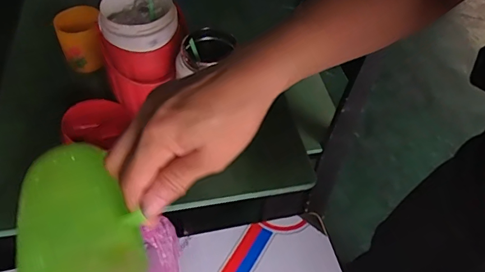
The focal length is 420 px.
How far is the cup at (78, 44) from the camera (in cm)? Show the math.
Endpoints: (80, 5), (80, 74)
Actual span ≈ 12.5 cm
Span in the image = 74 - 5 = 69 px
Distance from the camera = focal length * actual span / span in the image = 420 * 12.5 / 69 = 76.1 cm
